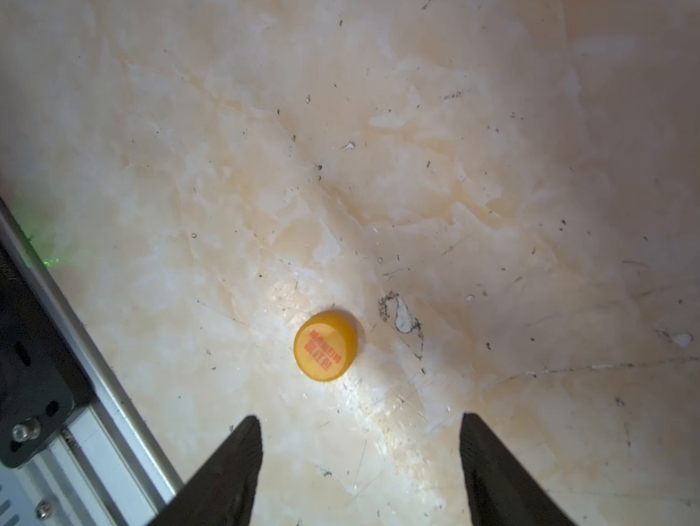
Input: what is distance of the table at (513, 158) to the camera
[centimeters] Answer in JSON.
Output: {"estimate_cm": 14.0}
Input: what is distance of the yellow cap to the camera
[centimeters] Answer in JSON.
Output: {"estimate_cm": 14.4}
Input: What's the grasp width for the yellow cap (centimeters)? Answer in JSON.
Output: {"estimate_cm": 3.2}
